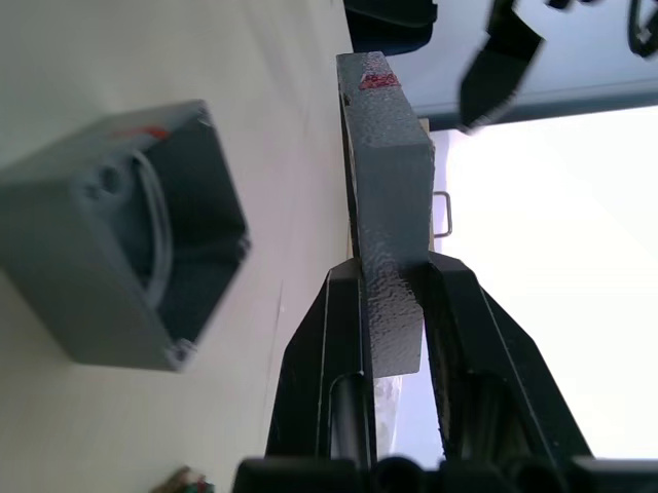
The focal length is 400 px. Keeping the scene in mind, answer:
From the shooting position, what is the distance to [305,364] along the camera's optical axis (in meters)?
0.066

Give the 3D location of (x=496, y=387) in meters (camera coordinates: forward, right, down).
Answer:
(0.062, 0.026, 0.022)

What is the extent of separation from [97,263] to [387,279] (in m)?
0.083

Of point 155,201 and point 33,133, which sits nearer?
point 33,133

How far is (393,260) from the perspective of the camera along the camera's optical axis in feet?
0.304

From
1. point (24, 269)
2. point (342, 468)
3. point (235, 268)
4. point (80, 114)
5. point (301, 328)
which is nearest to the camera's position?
point (342, 468)

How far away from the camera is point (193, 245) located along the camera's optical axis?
0.624 ft

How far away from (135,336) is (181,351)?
17mm

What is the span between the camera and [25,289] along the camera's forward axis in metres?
0.127

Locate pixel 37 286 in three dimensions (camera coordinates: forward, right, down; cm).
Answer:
(12.4, -9.0, 1.3)

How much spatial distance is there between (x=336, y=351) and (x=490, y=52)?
0.214 m

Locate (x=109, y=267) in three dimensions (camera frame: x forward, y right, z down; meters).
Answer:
(0.115, -0.063, 0.006)

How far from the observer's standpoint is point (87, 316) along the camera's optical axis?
128 mm

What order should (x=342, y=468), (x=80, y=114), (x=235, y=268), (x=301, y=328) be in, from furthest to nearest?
1. (x=235, y=268)
2. (x=80, y=114)
3. (x=301, y=328)
4. (x=342, y=468)

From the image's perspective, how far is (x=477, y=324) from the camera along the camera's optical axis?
2.71 inches

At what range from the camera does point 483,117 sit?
0.207m

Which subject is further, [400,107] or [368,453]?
[400,107]

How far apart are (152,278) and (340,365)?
132mm

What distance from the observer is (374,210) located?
0.286 feet

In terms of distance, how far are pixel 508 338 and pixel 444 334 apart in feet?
0.036

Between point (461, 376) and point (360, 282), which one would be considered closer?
point (461, 376)

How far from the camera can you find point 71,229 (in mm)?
110

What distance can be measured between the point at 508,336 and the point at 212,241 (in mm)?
153
